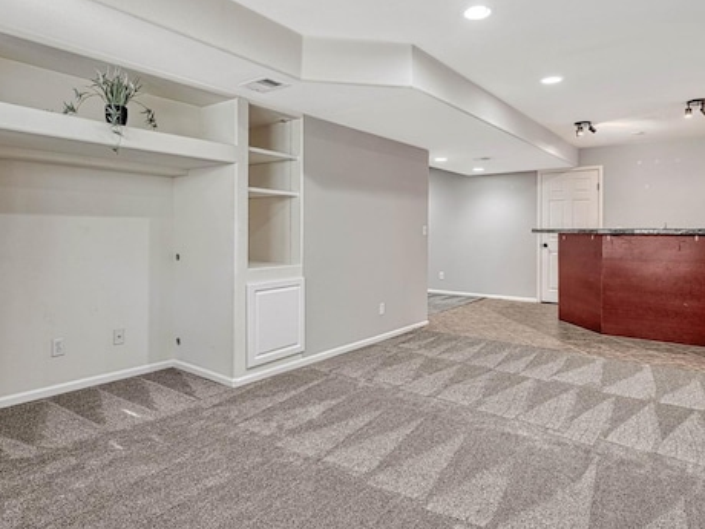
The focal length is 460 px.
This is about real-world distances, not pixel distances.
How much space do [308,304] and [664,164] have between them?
5775 mm

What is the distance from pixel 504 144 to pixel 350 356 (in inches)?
121

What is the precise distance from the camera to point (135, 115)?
368cm

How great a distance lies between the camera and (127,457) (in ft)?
8.44

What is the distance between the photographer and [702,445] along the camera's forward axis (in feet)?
8.34

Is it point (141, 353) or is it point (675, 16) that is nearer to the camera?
point (675, 16)

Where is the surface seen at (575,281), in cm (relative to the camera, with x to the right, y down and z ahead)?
(283, 21, 570)

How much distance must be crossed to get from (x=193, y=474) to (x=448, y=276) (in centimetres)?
683

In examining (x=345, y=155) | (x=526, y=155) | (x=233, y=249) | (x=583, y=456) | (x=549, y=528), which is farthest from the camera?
(x=526, y=155)

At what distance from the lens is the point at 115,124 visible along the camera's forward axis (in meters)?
2.94

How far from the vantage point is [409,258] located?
5559 mm

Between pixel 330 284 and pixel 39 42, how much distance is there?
9.38 ft

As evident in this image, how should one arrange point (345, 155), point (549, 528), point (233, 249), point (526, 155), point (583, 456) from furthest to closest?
1. point (526, 155)
2. point (345, 155)
3. point (233, 249)
4. point (583, 456)
5. point (549, 528)

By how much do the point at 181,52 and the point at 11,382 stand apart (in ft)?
8.25

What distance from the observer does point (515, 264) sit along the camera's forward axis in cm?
783

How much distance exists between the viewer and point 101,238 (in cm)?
372

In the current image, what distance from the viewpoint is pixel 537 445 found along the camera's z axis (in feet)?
8.47

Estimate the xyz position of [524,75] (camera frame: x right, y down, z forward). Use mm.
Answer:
(1519, -1660, 3878)

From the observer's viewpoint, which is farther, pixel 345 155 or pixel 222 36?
pixel 345 155

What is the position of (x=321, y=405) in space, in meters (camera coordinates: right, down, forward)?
(-0.21, 0.97, 3.25)

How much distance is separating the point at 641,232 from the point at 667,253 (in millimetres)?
332

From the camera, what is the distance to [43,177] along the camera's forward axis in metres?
3.37

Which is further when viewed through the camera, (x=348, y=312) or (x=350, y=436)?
(x=348, y=312)
